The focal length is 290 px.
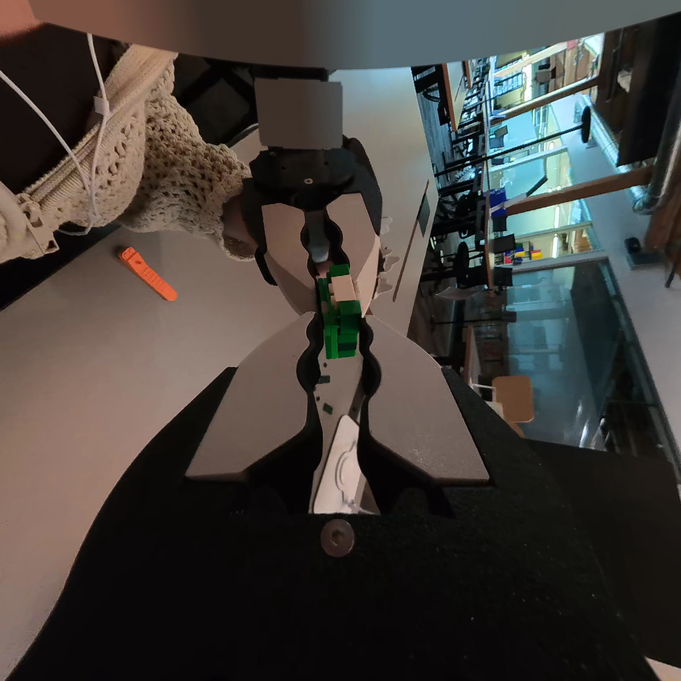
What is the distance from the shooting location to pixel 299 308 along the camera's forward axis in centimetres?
15.9

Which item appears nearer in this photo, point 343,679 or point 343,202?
point 343,679

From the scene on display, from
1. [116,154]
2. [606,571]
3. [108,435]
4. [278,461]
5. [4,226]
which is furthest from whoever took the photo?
[606,571]

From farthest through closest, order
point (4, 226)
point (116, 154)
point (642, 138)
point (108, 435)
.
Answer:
point (642, 138), point (108, 435), point (116, 154), point (4, 226)

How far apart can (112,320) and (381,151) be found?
3.116ft

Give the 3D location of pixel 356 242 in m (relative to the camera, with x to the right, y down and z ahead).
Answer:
(0.010, -0.059, 0.171)

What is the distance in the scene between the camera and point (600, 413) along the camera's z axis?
3.523 metres

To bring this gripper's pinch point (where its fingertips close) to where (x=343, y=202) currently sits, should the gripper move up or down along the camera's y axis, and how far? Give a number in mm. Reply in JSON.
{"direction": "up", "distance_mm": 81}

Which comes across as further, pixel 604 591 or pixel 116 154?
pixel 116 154

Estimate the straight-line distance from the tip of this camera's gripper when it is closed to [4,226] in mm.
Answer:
180

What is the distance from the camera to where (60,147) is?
0.154m

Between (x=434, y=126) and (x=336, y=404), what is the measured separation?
5469 mm

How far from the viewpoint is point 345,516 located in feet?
0.172

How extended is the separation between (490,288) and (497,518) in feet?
12.081

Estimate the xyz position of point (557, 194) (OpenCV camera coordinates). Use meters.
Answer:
(3.308, -2.226, 4.358)

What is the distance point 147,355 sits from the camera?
1.098 ft

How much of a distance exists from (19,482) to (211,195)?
30.2 centimetres

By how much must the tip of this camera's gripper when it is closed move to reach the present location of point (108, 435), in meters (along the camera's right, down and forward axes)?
(-0.243, 0.109, 0.156)

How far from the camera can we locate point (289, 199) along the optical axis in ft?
0.632

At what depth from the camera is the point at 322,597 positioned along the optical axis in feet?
0.140

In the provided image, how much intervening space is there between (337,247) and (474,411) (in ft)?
0.463

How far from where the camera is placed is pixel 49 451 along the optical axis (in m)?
0.261

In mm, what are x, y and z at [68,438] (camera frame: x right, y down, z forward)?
(-260, 93, 273)

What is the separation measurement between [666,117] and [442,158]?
2.728 metres

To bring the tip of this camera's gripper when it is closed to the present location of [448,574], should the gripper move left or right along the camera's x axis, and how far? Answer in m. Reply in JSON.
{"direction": "right", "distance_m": 0.017}

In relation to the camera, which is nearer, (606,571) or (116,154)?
(116,154)

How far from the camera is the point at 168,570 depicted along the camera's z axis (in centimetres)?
4.5
